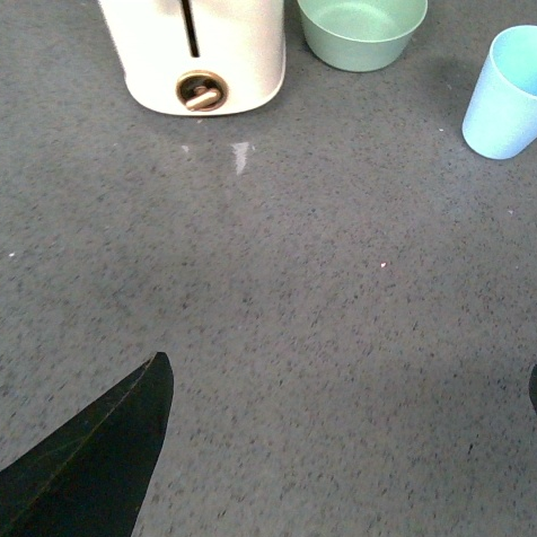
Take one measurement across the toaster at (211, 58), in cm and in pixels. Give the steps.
True span ≈ 12.7 cm
Edge pixels: (120, 58), (284, 58)
Span in the image = 284 - 120 = 164 px
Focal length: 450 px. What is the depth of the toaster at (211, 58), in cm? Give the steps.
Distance from the camera = focal length × true span / span in the image = 450 × 12.7 / 164 = 34.8 cm
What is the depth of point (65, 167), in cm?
36.1
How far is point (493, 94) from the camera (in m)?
0.34
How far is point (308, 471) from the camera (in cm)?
28.1
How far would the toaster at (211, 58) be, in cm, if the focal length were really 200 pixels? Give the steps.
Distance from the camera = focal length × true span / span in the image = 200 × 12.7 / 164 = 15.5 cm
